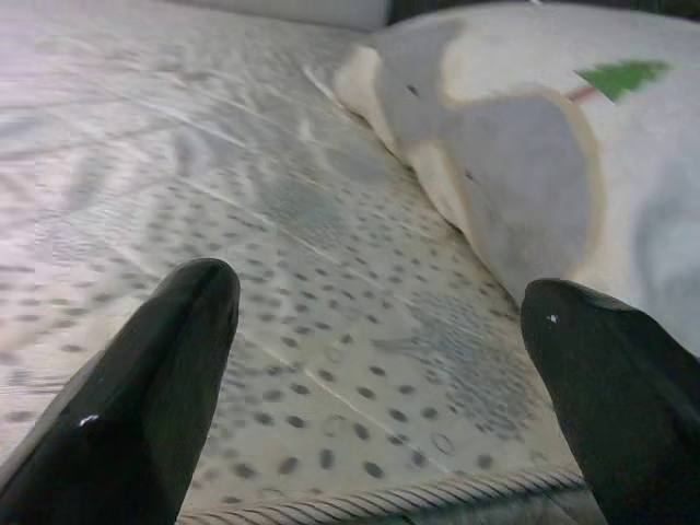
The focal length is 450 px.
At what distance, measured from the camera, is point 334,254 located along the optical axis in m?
0.314

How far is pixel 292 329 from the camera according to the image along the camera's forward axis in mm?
241

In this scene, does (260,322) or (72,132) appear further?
(72,132)

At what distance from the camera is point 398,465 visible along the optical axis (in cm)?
18.8

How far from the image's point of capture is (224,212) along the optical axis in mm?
328

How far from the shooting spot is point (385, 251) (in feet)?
1.104

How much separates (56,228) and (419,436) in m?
0.249

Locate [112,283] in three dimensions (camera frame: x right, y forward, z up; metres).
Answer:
(-0.134, 0.243, -0.011)

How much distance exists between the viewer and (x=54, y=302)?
224 mm

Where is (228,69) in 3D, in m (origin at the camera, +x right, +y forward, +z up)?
(-0.200, 0.686, 0.298)

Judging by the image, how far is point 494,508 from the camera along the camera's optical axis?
0.187m

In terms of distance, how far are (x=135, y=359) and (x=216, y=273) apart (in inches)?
1.22

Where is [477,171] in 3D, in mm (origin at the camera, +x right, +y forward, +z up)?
(82, 307, 63)

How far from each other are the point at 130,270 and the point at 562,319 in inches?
9.38

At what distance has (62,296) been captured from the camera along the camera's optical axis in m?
0.229

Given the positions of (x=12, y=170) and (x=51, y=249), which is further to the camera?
(x=12, y=170)

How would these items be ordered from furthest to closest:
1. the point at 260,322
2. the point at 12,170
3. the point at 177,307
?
the point at 12,170 → the point at 260,322 → the point at 177,307

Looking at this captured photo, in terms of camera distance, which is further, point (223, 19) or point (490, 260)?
point (223, 19)

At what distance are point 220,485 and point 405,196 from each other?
31.6cm

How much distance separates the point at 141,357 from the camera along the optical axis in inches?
2.47

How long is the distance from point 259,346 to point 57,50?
616mm

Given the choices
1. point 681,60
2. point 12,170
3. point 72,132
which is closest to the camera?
point 681,60

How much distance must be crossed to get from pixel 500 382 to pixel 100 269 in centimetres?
23.0
